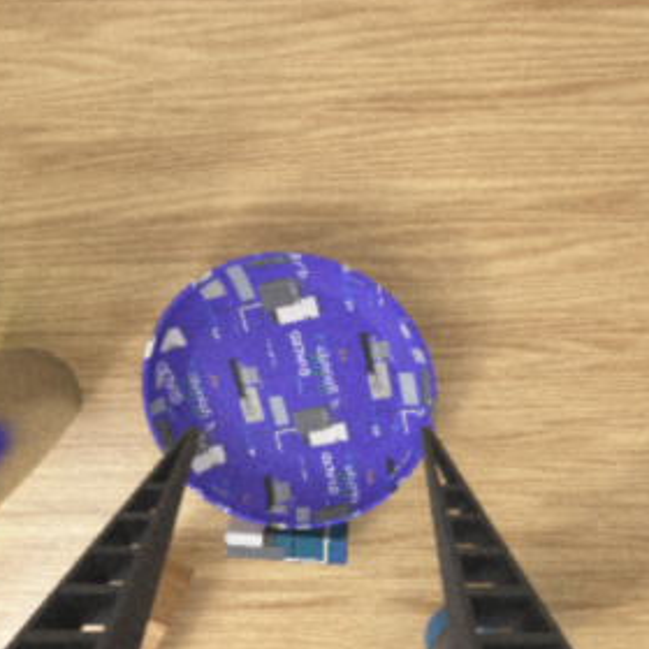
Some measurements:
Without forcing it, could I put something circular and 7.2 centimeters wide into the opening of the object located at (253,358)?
Yes
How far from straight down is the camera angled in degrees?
14
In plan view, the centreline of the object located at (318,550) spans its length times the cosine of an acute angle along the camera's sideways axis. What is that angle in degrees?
2
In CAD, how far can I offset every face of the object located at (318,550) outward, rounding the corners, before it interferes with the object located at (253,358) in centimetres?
0.7
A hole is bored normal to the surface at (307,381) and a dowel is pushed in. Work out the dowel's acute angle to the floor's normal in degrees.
0
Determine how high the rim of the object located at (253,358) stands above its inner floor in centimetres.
1.7
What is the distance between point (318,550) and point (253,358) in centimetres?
12.4
